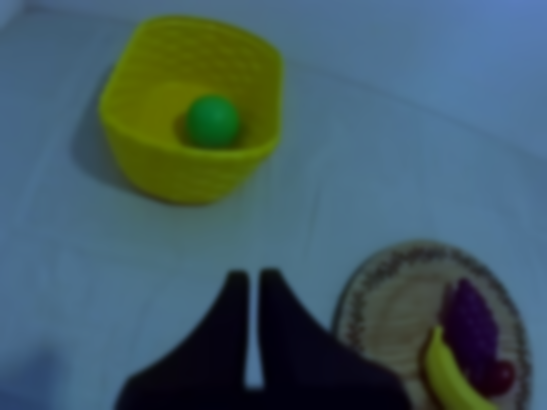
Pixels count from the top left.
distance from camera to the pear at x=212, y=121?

It's roughly 19.7 in from the lens.

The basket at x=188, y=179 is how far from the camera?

Depth: 17.7 in.

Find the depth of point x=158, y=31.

It's about 19.7 in away.

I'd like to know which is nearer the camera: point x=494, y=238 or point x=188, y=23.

Should be point x=188, y=23.

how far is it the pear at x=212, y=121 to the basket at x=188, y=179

Roughly 3.6 in.

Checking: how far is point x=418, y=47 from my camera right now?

25.7 in, roughly.

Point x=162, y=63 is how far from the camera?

The camera is 21.2 in from point x=162, y=63.

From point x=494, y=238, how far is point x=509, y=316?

Close to 5.4 in.

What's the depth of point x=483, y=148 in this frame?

It's roughly 28.8 in from the lens.

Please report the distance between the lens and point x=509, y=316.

Maybe 20.4 in.

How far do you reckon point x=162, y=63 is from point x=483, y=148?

Best guess: 23.2 in.

